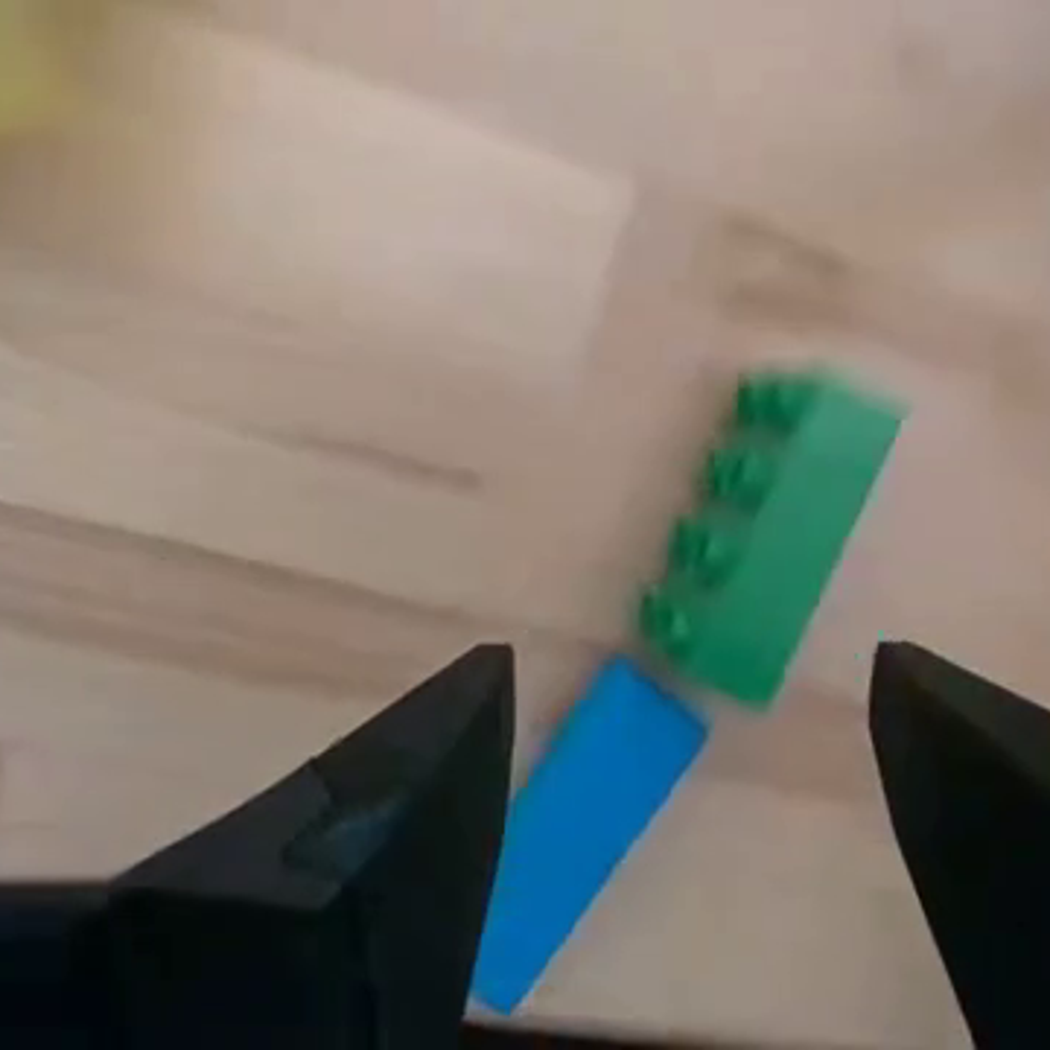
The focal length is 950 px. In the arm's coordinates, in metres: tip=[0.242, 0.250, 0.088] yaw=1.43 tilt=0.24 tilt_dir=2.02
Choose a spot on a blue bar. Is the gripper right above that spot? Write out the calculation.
Blue bar: pixel (578, 818)
Spot straight below the gripper: (585, 511)
Error right in the picture ~ -0.004 m
Error up in the picture ~ -0.066 m
Picture right, in the arm's axes = (cos(yaw), sin(yaw)) = (cos(1.43), sin(1.43)) = (0.140, 0.990)
Picture up, in the arm's axes = (-sin(yaw), cos(yaw)) = (-0.990, 0.140)
Move = error right * picture right + error up * picture up = -0.004 * (0.140, 0.990) + (-0.066) * (-0.990, 0.140) = (0.065, -0.013) m
Target = tip + move = (0.242, 0.250) + (0.065, -0.013) = (0.307, 0.237) m
Distance to move = sqrt(0.065**2 + (-0.013)**2) = 0.066 m
Lined up (within 0.02 m)? 0.066 >= 0.02, so no
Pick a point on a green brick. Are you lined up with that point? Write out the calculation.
Green brick: pixel (768, 541)
Spot straight below the gripper: (585, 511)
Error right in the picture ~ 0.030 m
Error up in the picture ~ -0.001 m
Picture right, in the arm's axes = (cos(yaw), sin(yaw)) = (cos(1.43), sin(1.43)) = (0.140, 0.990)
Picture up, in the arm's axes = (-sin(yaw), cos(yaw)) = (-0.990, 0.140)
Move = error right * picture right + error up * picture up = 0.030 * (0.140, 0.990) + (-0.001) * (-0.990, 0.140) = (0.005, 0.030) m
Target = tip + move = (0.242, 0.250) + (0.005, 0.030) = (0.247, 0.280) m
Distance to move = sqrt(0.005**2 + 0.030**2) = 0.030 m
Lined up (within 0.02 m)? 0.030 >= 0.02, so no
